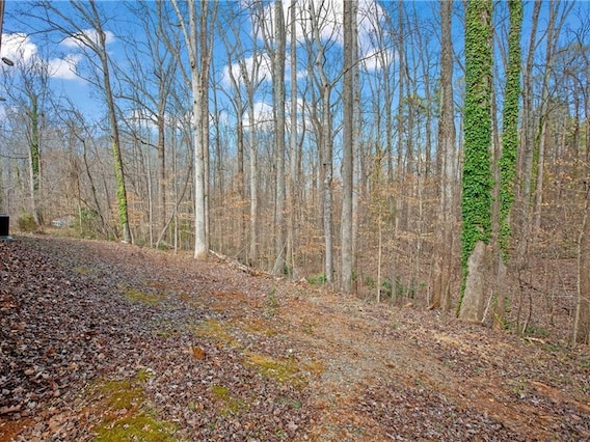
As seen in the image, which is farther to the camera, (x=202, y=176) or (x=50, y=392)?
(x=202, y=176)

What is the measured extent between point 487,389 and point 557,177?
22.1ft

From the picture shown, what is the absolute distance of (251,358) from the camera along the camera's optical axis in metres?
3.96

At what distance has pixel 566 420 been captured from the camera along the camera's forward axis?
3749mm

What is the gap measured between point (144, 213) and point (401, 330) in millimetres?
17456

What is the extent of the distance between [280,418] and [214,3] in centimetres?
1168

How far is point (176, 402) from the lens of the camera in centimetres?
284

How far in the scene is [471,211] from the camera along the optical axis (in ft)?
24.1

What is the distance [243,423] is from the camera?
2.80 metres

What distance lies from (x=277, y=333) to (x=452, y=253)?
7.06m

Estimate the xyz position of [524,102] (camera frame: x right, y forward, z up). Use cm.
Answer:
(923, 1318, 480)

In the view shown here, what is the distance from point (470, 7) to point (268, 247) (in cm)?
1294

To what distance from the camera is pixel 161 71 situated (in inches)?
606

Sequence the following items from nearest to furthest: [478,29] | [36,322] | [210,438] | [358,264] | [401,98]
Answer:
[210,438] → [36,322] → [478,29] → [358,264] → [401,98]

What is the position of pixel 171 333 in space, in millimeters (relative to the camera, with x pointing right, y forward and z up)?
(-1675, 4253, -1529)

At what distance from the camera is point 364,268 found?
14.6 m

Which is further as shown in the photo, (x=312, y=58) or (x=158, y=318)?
(x=312, y=58)

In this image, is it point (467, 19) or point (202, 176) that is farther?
point (202, 176)

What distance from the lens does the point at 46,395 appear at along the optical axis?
2.65 metres

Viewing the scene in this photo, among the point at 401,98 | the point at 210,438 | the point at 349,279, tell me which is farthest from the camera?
the point at 401,98

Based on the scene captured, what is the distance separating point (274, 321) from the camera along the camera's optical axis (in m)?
5.58

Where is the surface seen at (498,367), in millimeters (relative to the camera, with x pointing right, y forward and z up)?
(3060, 4918, -2220)

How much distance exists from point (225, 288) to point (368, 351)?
12.0 ft
